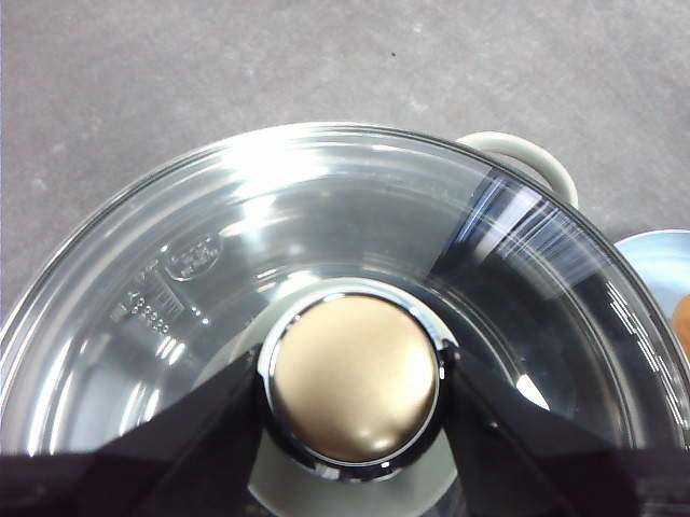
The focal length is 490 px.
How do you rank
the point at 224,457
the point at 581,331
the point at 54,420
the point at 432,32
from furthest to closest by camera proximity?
the point at 432,32, the point at 581,331, the point at 54,420, the point at 224,457

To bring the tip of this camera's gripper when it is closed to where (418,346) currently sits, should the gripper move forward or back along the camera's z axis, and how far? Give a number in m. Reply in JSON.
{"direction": "back", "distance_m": 0.024}

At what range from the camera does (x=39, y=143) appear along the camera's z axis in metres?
0.377

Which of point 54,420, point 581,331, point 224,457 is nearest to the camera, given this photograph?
point 224,457

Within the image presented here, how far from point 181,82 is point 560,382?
362mm

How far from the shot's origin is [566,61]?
43.2 cm

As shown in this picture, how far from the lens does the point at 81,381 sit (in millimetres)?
185

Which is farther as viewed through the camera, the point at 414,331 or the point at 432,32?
the point at 432,32

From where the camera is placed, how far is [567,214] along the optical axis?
0.648ft

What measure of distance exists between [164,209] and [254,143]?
1.83 inches

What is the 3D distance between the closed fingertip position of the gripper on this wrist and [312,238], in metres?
0.098

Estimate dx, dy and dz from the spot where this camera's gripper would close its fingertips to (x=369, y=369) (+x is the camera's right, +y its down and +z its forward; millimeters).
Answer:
(4, -3, -26)

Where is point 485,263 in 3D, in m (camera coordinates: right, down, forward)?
(0.058, 0.002, 0.212)

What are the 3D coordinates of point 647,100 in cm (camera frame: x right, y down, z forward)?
(24.9, -13.4, 41.6)

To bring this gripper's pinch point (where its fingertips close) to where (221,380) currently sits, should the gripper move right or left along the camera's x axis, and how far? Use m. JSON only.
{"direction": "left", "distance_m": 0.028}

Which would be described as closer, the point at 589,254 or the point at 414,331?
the point at 414,331

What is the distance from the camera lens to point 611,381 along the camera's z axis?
0.622 feet

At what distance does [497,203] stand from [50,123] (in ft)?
1.171

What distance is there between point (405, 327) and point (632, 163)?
14.11 inches

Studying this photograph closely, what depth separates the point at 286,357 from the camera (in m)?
0.108

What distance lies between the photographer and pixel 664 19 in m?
0.462

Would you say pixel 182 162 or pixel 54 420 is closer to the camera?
pixel 54 420

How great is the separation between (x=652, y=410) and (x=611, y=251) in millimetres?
60

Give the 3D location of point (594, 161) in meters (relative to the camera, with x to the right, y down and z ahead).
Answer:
(0.190, -0.077, 0.387)

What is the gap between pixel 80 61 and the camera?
1.355 feet

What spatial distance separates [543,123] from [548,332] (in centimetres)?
25.3

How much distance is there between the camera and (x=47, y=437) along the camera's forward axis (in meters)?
0.172
